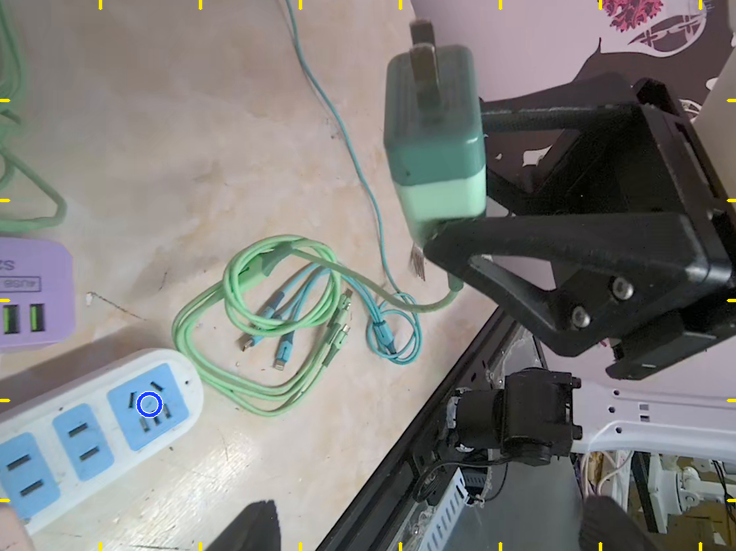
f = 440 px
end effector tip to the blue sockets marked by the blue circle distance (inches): 9
